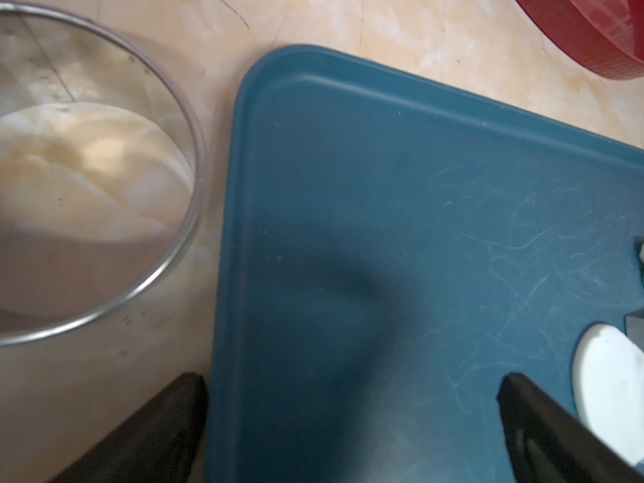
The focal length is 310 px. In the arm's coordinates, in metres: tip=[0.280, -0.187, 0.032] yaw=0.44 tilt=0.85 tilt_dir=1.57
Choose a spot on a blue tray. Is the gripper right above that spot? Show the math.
Blue tray: at (437, 226)
Going straight down, the gripper lands at: (328, 382)
Error right in the picture ≈ 0.051 m
Error up in the picture ≈ 0.057 m
Picture right, in the arm's axes = (cos(yaw), sin(yaw)) = (cos(0.44), sin(0.44)) = (0.905, 0.426)
Picture up, in the arm's axes = (-sin(yaw), cos(yaw)) = (-0.426, 0.905)
Move = error right × picture right + error up × picture up = 0.051 × (0.905, 0.426) + 0.057 × (-0.426, 0.905) = (0.022, 0.073) m
New position = tip + move = (0.280, -0.187) + (0.022, 0.073) = (0.302, -0.114) m
Distance to move = √(0.022² + 0.073²) = 0.076 m
Lined up (within 0.02 m)? 0.076 ≥ 0.02, so no
